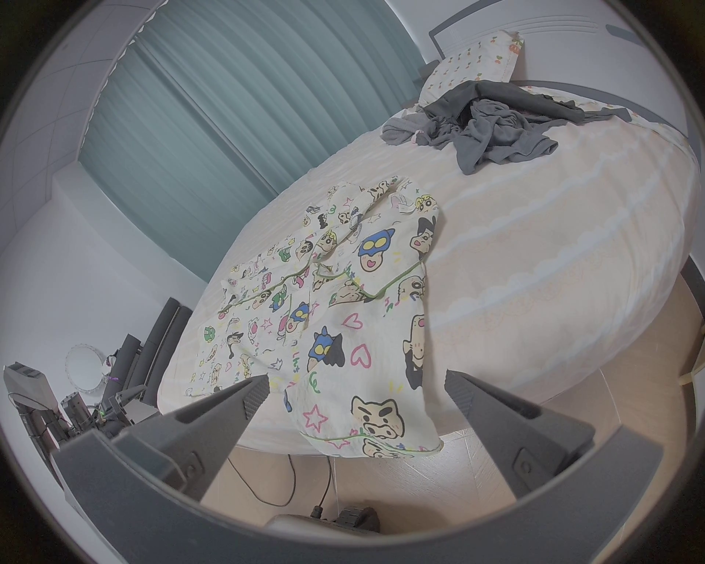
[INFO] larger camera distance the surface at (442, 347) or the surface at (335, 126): The surface at (335, 126)
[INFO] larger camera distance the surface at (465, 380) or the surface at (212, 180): The surface at (212, 180)
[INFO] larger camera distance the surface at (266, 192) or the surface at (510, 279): The surface at (266, 192)
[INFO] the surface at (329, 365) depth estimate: 18.0 cm
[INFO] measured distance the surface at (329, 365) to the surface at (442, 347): 10.8 cm
